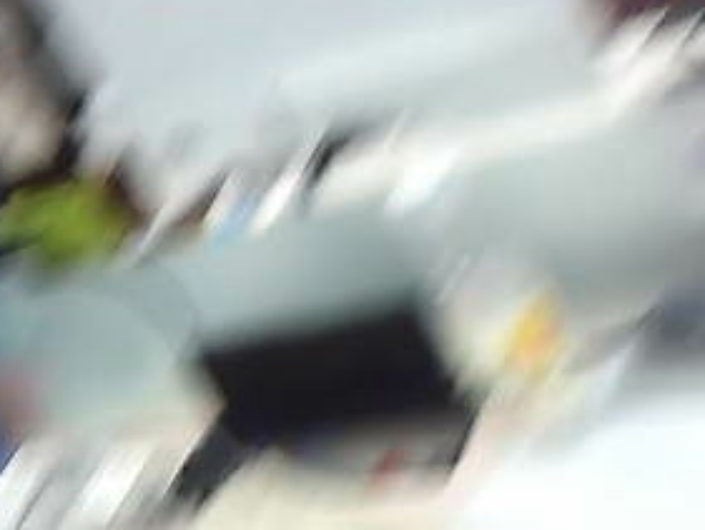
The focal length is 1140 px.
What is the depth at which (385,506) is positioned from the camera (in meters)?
0.776

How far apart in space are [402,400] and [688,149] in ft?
0.931

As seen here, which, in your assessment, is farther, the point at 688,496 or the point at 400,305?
the point at 400,305

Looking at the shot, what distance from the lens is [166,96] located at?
3.763 feet

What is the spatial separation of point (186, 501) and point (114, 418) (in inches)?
9.18

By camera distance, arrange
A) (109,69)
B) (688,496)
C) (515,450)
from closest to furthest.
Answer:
(688,496)
(515,450)
(109,69)

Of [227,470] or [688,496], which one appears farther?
[227,470]

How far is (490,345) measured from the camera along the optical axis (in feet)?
2.338

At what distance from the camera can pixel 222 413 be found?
957mm

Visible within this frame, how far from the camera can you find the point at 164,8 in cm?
106.6

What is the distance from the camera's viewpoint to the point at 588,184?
777mm

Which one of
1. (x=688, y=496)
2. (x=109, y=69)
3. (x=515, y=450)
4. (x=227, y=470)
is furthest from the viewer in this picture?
(x=109, y=69)

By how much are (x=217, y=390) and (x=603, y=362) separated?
0.322 m

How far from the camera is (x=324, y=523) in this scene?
742 millimetres

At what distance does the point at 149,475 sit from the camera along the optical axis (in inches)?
34.09

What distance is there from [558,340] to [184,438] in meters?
0.403

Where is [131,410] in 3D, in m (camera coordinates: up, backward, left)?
(-0.139, -1.074, 0.211)

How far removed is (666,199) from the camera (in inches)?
30.03

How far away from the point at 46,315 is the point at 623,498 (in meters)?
0.579

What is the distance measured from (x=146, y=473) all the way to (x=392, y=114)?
36.5 centimetres

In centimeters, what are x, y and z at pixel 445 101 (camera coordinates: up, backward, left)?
(13.4, -94.5, -7.6)

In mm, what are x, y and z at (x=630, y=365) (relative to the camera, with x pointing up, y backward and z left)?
(-68, -788, -188)

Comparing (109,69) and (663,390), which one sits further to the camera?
(109,69)
